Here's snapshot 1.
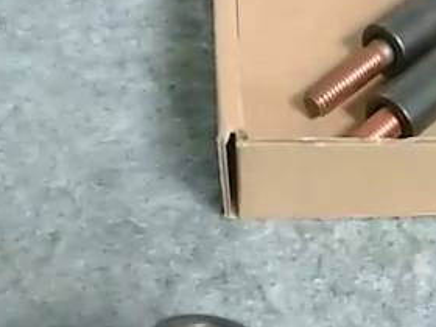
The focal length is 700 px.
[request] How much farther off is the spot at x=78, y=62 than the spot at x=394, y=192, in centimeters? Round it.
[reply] 5
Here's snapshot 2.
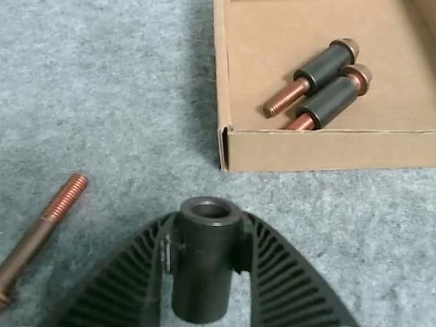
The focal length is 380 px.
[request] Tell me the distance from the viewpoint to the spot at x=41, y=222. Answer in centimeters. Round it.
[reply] 18
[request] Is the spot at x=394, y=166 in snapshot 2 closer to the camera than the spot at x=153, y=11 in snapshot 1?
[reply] Yes.
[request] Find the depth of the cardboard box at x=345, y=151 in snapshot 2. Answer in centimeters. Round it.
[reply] 19
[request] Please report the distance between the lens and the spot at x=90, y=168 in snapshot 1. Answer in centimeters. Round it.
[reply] 21
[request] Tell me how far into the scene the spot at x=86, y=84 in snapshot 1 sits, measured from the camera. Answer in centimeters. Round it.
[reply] 23
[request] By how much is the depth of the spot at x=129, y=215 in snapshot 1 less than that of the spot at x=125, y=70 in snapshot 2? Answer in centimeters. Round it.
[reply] 5
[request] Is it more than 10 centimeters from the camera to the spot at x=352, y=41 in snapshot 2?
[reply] Yes.
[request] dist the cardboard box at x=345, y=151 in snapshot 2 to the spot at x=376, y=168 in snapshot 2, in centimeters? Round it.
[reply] 3
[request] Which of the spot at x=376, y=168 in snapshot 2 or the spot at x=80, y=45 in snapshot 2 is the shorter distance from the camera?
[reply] spot at x=376, y=168 in snapshot 2
